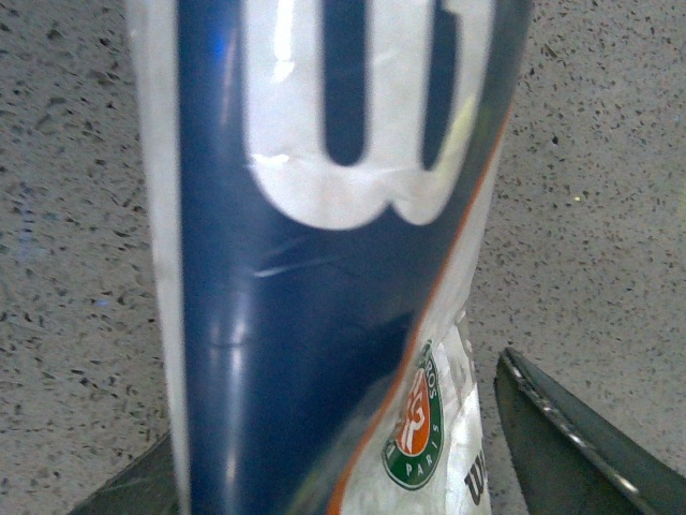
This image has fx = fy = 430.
Depth reading at the spot at pixel [27, 88]?
4.0 inches
What is the direct line distance between the spot at pixel [56, 165] and the spot at pixel [668, 265]?
9.1 inches
Given 12 inches, is the spot at pixel [625, 25] nearer the camera than that? Yes or no?
yes
How far away from the viewer does the spot at pixel [127, 144] sit?
4.4 inches
Which of these is closer to the viewer: the spot at pixel [56, 165] or the spot at pixel [668, 265]?
the spot at pixel [56, 165]
Between the spot at pixel [630, 56] and the spot at pixel [70, 343], which is further from where the shot was taken?
the spot at pixel [630, 56]
Estimate the distance that separates the spot at pixel [70, 343] and the spot at pixel [625, 25].
8.7 inches
